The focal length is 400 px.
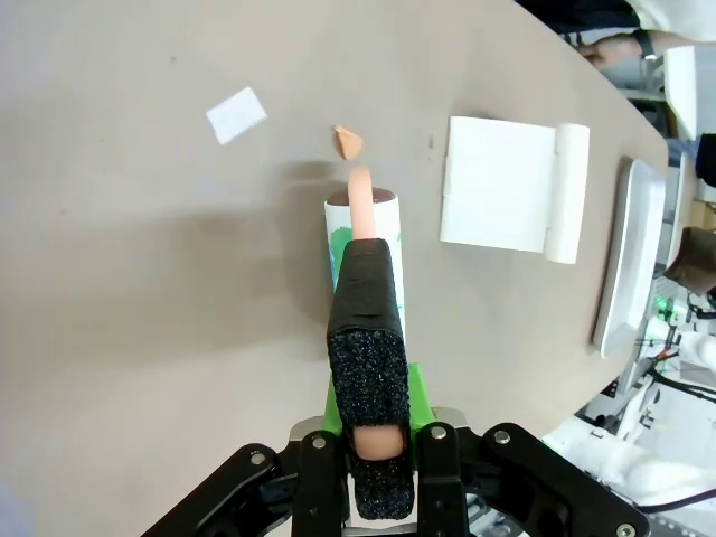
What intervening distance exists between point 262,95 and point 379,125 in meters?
0.09

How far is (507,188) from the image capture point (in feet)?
0.98

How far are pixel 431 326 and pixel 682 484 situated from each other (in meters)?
0.79

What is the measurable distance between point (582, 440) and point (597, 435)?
0.04 metres

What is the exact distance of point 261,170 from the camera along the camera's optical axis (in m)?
0.22

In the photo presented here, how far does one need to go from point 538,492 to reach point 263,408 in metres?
0.22

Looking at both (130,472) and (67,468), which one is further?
(130,472)

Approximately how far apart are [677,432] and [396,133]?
3.53 metres

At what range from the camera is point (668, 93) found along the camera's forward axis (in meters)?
0.80

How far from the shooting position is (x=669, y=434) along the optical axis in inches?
97.61

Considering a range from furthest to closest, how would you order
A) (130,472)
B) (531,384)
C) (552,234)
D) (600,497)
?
(531,384)
(552,234)
(130,472)
(600,497)

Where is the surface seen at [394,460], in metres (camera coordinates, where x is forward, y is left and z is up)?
(0.106, -0.008, -0.048)

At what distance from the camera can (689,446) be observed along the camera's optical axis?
234.9 centimetres

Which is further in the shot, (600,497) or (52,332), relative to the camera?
(52,332)

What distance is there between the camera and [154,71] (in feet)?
0.55

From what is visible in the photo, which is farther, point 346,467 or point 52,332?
point 52,332

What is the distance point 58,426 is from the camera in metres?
0.18

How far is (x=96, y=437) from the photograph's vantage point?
0.19 metres

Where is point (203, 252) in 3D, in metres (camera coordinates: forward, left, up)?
(0.212, 0.091, 0.021)

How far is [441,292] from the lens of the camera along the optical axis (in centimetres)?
34.4

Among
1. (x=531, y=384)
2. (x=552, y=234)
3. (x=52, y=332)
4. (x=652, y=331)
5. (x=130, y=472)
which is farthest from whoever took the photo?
(x=652, y=331)

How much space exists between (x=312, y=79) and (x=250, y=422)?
22.7cm

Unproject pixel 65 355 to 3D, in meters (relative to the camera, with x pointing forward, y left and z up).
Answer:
(0.175, 0.162, -0.036)
